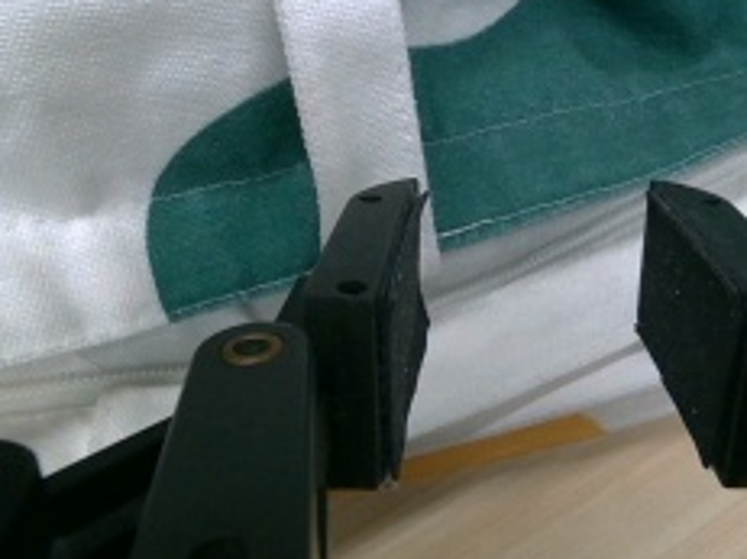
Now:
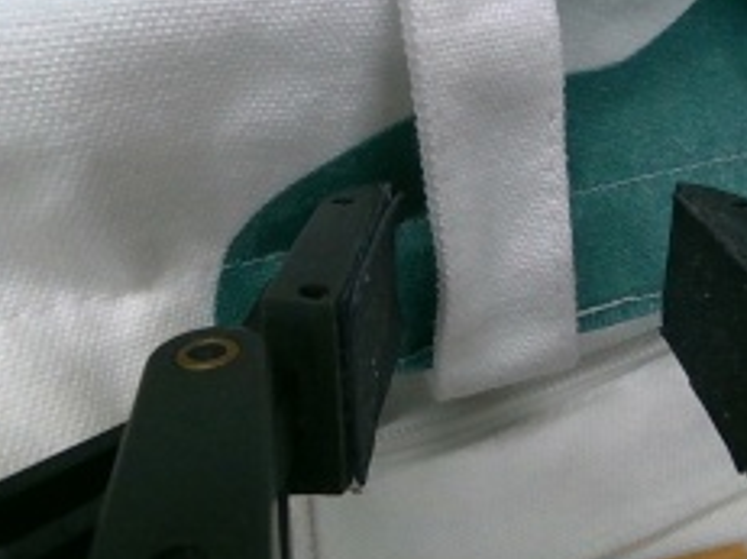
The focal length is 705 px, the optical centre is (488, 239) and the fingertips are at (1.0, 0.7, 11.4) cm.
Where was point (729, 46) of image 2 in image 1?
[562, 24]
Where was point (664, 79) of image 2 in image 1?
[509, 50]
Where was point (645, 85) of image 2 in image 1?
[493, 55]
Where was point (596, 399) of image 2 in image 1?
[470, 310]
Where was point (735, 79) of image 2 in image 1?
[570, 49]
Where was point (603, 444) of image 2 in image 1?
[474, 341]
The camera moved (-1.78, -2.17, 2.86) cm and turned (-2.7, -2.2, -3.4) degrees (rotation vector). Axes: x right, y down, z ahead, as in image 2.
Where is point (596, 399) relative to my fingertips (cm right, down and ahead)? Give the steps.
Match in image 1: (470, 310)
Lens distortion: small
Without the rotation = (470, 310) rotated by (2.7, 2.2, 3.4) degrees = (494, 276)
Shift in y = 276 − 399 = -123 px
Pixels from centre = 276 − 239 = 37 px
Depth = (focal length × move down − pixels from centre × move ahead) ÷ shift = (705 × (-2.17) − 37 × 2.86) ÷ (-123) = (-1529.85 − 105.82) ÷ (-123) = -1635.67 ÷ (-123) = 13.3 cm
Right of the camera = (x − centre x) × depth ÷ focal length = (596 − 488) × 13.3 ÷ 705 = 2.0 cm
Down from the camera = (y − centre y) × depth ÷ focal length = (399 − 239) × 13.3 ÷ 705 = 3.0 cm
From the fingertips = (right, down, depth) − fingertips = (2.0, 3.0, 13.3) − (1.0, 0.7, 11.4) = (1.0, 2.3, 1.9) cm
Would closing now pinch that exact spot? no
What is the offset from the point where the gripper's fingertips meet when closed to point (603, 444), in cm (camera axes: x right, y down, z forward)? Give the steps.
Match in image 1: (474, 341)
Lens distortion: small
Without the rotation = (474, 341) rotated by (2.7, 2.2, 3.4) degrees = (496, 307)
Shift in y = 307 − 444 = -137 px
Pixels from centre = 307 − 239 = 68 px
Depth = (focal length × move down − pixels from centre × move ahead) ÷ shift = (705 × (-2.17) − 68 × 2.86) ÷ (-137) = (-1529.85 − 194.48) ÷ (-137) = -1724.33 ÷ (-137) = 12.6 cm
Right of the camera = (x − centre x) × depth ÷ focal length = (603 − 488) × 12.6 ÷ 705 = 2.1 cm
Down from the camera = (y − centre y) × depth ÷ focal length = (444 − 239) × 12.6 ÷ 705 = 3.7 cm
From the fingertips = (right, down, depth) − fingertips = (2.1, 3.7, 12.6) − (1.0, 0.7, 11.4) = (1.1, 3.0, 1.2) cm
Would closing now pinch that exact spot? no
